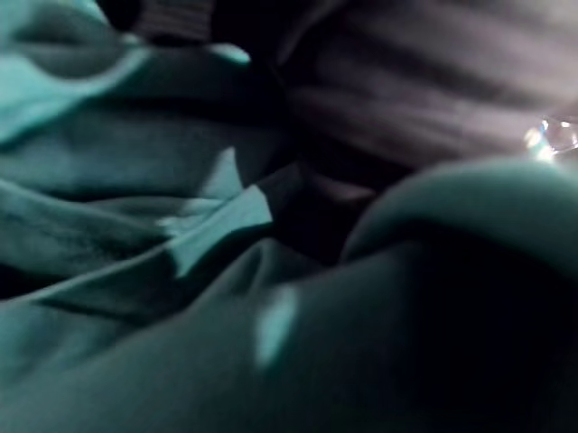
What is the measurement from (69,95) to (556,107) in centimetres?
13.8

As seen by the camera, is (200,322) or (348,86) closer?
(200,322)

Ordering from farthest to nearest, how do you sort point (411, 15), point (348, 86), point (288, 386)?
point (348, 86) → point (411, 15) → point (288, 386)

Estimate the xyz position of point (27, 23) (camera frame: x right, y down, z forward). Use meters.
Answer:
(-0.071, -0.053, 0.070)

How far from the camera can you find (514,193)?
0.104 feet

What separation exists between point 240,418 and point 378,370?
16 millimetres

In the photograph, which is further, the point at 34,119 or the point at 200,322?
the point at 34,119

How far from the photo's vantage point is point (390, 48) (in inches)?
2.56

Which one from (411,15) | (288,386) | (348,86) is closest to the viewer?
(288,386)

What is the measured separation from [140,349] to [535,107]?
12.0 cm

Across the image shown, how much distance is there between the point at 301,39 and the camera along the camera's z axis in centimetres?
7.3

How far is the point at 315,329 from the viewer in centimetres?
3.4

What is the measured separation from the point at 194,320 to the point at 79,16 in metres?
0.095

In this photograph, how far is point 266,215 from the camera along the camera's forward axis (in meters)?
0.073

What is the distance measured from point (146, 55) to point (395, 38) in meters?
0.063

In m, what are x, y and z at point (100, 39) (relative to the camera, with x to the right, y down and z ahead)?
(-0.056, -0.054, 0.078)

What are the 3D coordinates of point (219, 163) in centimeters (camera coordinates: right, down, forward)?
(-2.1, -1.7, 7.6)

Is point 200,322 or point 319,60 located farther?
point 319,60

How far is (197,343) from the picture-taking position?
34mm

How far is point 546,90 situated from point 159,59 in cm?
11.9

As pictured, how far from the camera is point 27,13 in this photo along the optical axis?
69 mm

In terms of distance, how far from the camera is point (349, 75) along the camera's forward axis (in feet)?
0.255

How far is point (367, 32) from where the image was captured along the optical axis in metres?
0.065
